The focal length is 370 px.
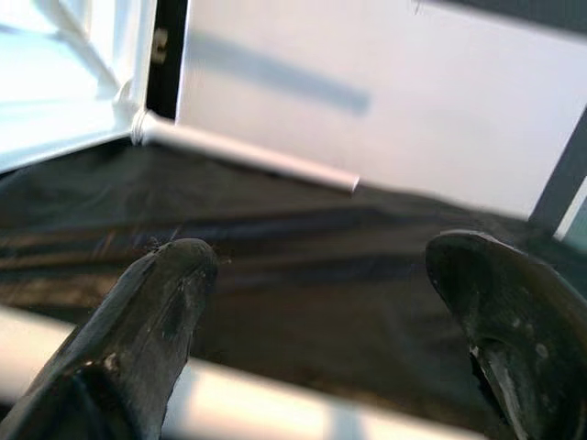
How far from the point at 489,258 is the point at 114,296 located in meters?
0.07

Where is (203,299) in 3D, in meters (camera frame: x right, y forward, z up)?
(-0.022, 0.089, -0.020)

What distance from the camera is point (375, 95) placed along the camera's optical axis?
70.0cm

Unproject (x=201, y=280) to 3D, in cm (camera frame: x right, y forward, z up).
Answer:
(-2.2, 8.6, -1.5)

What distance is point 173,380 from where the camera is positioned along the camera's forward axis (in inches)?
3.00

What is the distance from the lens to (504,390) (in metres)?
0.07

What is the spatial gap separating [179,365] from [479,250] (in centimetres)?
6.9

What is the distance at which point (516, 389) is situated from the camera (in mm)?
68

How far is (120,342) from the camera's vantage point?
0.197ft

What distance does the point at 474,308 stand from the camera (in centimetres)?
8.0

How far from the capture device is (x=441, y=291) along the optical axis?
0.315ft

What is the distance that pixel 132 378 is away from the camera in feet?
0.20

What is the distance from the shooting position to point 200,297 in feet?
0.28

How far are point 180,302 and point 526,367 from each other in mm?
65

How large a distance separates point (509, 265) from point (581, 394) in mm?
24

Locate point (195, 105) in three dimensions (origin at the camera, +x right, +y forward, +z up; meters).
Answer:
(-0.186, 0.699, 0.209)

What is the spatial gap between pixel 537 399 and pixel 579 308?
0.057 feet

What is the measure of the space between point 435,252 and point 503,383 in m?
0.03
